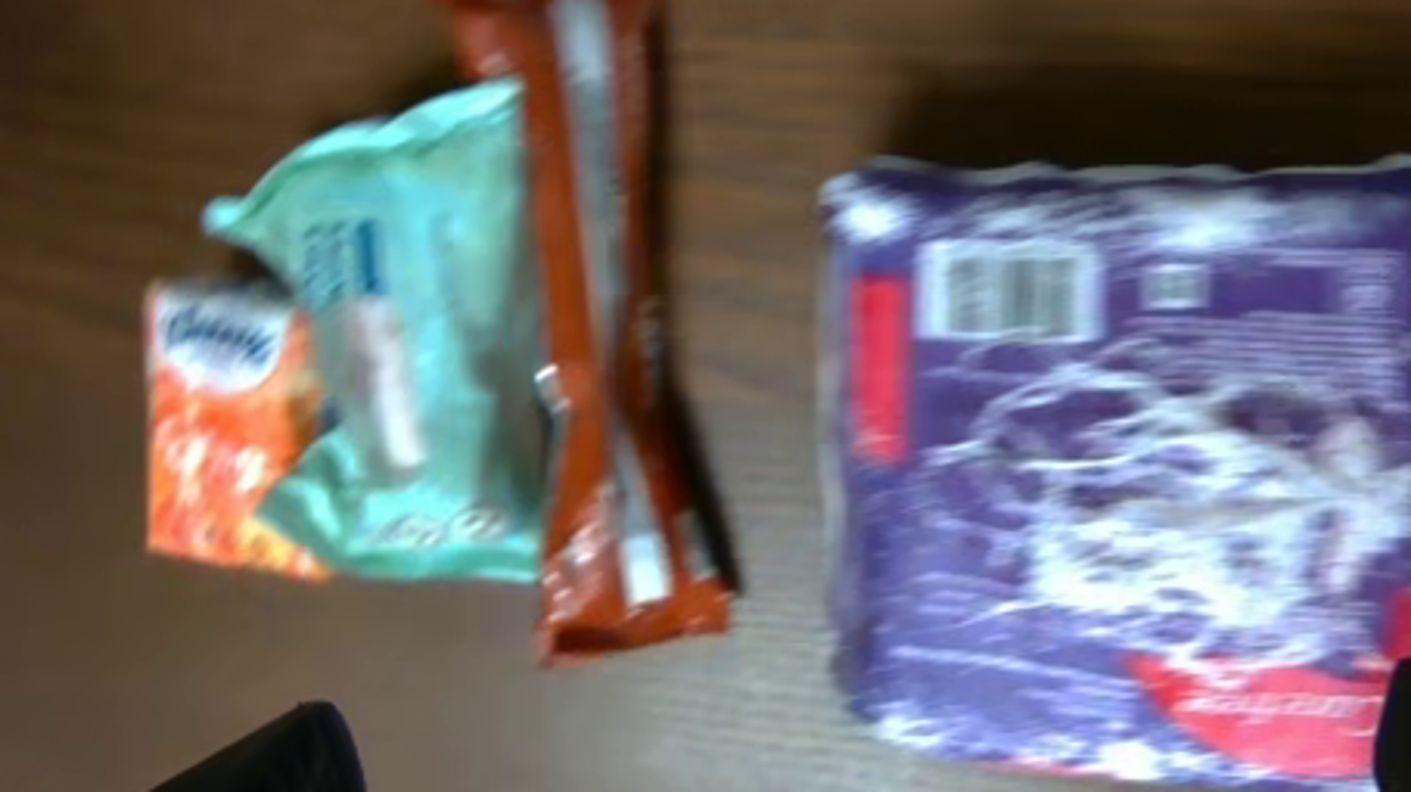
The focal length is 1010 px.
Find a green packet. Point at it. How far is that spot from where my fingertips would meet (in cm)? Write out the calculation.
Where the fingertips would meet: at (840, 772), depth ≈ 9.5 cm
Green packet: at (377, 218), depth ≈ 22.6 cm
Ahead = object depth - fingertip depth = 22.6 - 9.5 = 13.1 cm
Right of the fingertips ≈ -10.5 cm
Down from the fingertips ≈ -7.6 cm
Distance = √(ahead² + right² + down²) = √(13.1² + (-10.5)² + (-7.6)²) = 18.4 cm
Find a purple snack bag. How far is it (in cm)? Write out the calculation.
Position in the image: (1167, 358)
Edges: (1176, 169), (1176, 781)
Size in the image = 781 - 169 = 612 px
Real size ≈ 12.3 cm
Depth = focal length × real size / size in the image = 1010 × 12.3 / 612 = 20.3 cm
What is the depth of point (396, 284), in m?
0.23
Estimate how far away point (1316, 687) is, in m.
0.19
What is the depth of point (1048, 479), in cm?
19.1
